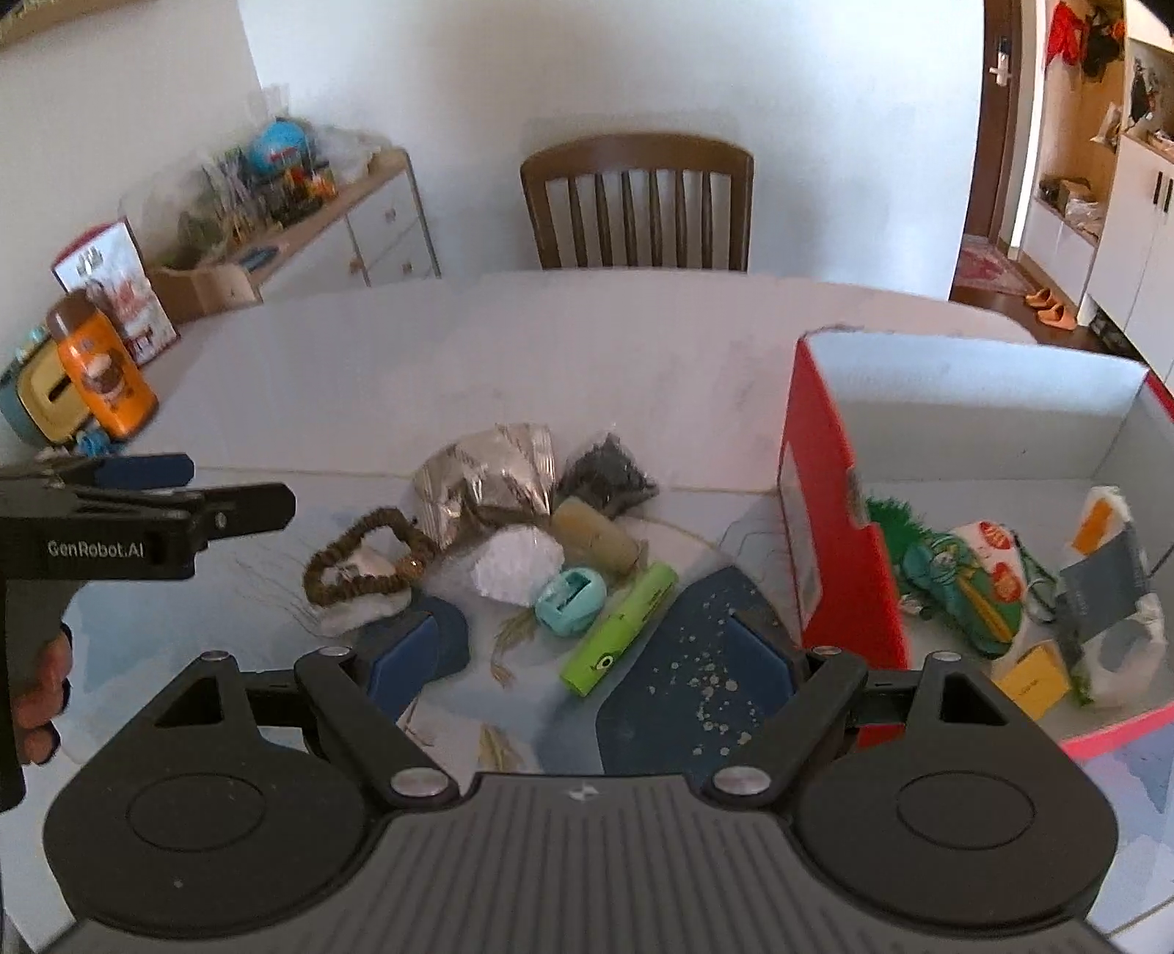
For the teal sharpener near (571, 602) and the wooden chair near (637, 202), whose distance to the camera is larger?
wooden chair
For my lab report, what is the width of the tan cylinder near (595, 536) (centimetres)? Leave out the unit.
2.7
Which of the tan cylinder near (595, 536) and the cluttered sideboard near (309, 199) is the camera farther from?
cluttered sideboard
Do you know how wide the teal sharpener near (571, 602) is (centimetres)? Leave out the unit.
3.0
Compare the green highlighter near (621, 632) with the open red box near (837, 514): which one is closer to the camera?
open red box
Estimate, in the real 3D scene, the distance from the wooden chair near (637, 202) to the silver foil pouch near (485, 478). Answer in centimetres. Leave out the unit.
93.2
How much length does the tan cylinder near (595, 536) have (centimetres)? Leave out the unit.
5.5
